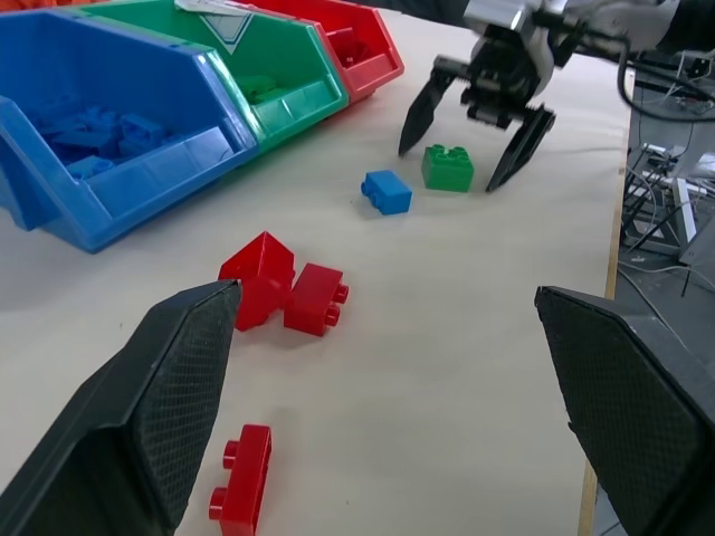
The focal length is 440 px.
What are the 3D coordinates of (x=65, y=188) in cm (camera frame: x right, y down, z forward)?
(-13.3, -3.8, 20.0)

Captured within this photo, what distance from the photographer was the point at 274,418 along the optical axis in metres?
0.169

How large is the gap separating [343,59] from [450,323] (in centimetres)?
34.4

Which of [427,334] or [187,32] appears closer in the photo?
[427,334]

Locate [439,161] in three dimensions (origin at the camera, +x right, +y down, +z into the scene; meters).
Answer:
(0.060, -0.078, 0.313)

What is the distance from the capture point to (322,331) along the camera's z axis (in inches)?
7.91

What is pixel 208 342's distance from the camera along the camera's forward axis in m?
0.081

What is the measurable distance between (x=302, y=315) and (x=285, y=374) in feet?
0.091

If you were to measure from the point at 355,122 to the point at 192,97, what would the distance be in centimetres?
16.7

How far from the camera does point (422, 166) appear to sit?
0.339 meters

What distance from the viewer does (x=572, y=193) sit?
0.335 meters

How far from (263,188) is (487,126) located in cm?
24.1

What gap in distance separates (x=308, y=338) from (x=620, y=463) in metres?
0.147

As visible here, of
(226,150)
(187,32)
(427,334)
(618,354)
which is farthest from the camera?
(187,32)

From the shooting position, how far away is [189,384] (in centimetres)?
7.2

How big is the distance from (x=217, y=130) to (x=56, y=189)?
0.099 meters

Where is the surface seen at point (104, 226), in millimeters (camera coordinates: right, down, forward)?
(-120, -22, 209)

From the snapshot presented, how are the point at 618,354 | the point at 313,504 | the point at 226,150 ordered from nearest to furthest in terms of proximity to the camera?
the point at 618,354 → the point at 313,504 → the point at 226,150

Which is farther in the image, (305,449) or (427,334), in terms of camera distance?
(427,334)

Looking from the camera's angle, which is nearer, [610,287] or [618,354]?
[618,354]

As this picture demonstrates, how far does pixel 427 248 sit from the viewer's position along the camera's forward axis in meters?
0.264

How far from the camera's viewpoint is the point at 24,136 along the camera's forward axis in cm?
19.3

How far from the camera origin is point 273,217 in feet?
0.915
